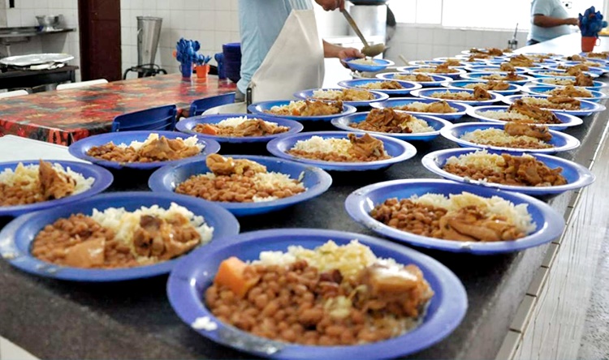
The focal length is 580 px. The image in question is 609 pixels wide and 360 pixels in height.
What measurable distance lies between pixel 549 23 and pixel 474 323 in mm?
6308

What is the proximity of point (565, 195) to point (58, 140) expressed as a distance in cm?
225

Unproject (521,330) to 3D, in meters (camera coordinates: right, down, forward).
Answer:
(0.46, 0.32, 1.23)

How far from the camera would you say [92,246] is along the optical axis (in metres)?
1.02

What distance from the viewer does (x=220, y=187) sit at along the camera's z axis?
1415 millimetres

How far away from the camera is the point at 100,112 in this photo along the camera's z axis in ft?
10.7

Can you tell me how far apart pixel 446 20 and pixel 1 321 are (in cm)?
775

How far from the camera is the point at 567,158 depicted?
195cm

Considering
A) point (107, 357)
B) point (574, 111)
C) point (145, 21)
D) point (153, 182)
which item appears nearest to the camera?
point (107, 357)

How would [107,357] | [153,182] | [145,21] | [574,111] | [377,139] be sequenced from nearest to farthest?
[107,357] → [153,182] → [377,139] → [574,111] → [145,21]

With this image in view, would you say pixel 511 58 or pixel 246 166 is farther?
pixel 511 58

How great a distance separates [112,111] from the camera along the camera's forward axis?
3.29 m

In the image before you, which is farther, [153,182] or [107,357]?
[153,182]

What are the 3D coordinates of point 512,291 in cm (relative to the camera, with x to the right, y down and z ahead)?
(41, 22, 115)

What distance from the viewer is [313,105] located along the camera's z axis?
2330 mm

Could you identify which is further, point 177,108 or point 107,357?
point 177,108

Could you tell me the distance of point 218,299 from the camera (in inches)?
35.9

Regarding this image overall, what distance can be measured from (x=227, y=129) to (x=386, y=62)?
7.10 ft

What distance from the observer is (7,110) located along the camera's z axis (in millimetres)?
3285

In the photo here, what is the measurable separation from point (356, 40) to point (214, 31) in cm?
173

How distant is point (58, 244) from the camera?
1065 millimetres

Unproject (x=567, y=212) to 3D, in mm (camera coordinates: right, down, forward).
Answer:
(888, 111, 1958)

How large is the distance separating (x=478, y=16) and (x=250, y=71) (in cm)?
566
